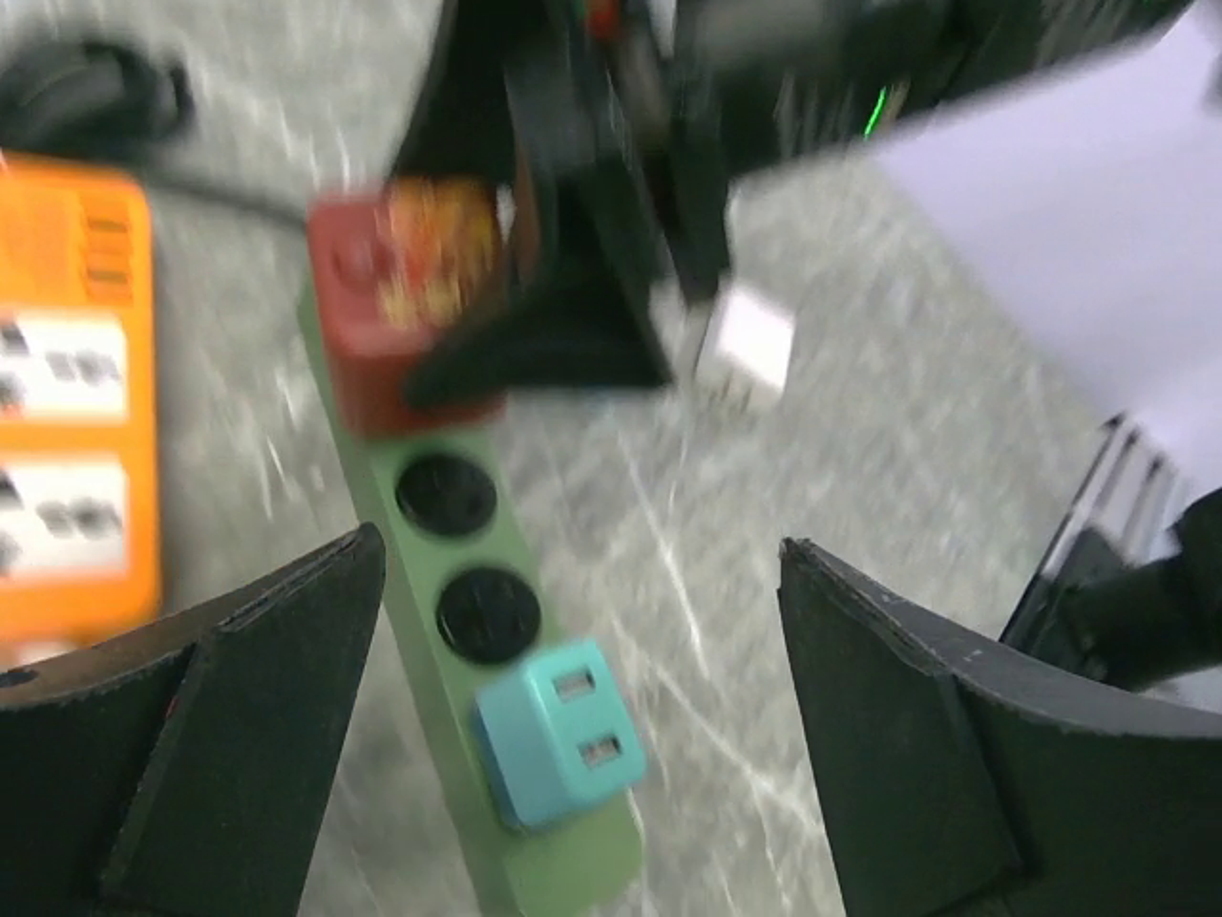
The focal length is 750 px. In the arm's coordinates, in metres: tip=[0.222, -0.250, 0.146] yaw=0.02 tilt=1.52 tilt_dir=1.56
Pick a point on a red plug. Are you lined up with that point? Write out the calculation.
Red plug: pixel (407, 289)
Going straight down, the gripper lands at: (398, 726)
Gap right in the picture ≈ -0.041 m
Gap up in the picture ≈ 0.085 m
Picture right, in the arm's axes = (cos(yaw), sin(yaw)) = (cos(0.02), sin(0.02)) = (1.000, 0.020)
Picture up, in the arm's axes = (-sin(yaw), cos(yaw)) = (-0.020, 1.000)
Move = gap right × picture right + gap up × picture up = -0.041 × (1.000, 0.020) + 0.085 × (-0.020, 1.000) = (-0.043, 0.084) m
New position = tip + move = (0.222, -0.250) + (-0.043, 0.084) = (0.179, -0.166) m
Length of the move = √((-0.043)² + 0.084²) = 0.094 m
Lined up (within 0.02 m)? 0.094 ≥ 0.02, so no
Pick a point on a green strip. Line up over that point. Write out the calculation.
Green strip: pixel (558, 858)
Going straight down, the gripper lands at: (398, 726)
Gap right in the picture ≈ 0.047 m
Gap up in the picture ≈ -0.039 m
Picture right, in the arm's axes = (cos(yaw), sin(yaw)) = (cos(0.02), sin(0.02)) = (1.000, 0.020)
Picture up, in the arm's axes = (-sin(yaw), cos(yaw)) = (-0.020, 1.000)
Move = gap right × picture right + gap up × picture up = 0.047 × (1.000, 0.020) + (-0.039) × (-0.020, 1.000) = (0.048, -0.038) m
New position = tip + move = (0.222, -0.250) + (0.048, -0.038) = (0.270, -0.288) m
Length of the move = √(0.048² + (-0.038)²) = 0.061 m
Lined up before moving (within 0.02 m)? 0.061 ≥ 0.02, so no
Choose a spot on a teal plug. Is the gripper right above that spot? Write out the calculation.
Teal plug: pixel (558, 736)
Going straight down, the gripper lands at: (398, 726)
Gap right in the picture ≈ 0.024 m
Gap up in the picture ≈ -0.018 m
Picture right, in the arm's axes = (cos(yaw), sin(yaw)) = (cos(0.02), sin(0.02)) = (1.000, 0.020)
Picture up, in the arm's axes = (-sin(yaw), cos(yaw)) = (-0.020, 1.000)
Move = gap right × picture right + gap up × picture up = 0.024 × (1.000, 0.020) + (-0.018) × (-0.020, 1.000) = (0.024, -0.018) m
New position = tip + move = (0.222, -0.250) + (0.024, -0.018) = (0.246, -0.268) m
Length of the move = √(0.024² + (-0.018)²) = 0.030 m
Lined up (within 0.02 m)? 0.030 ≥ 0.02, so no
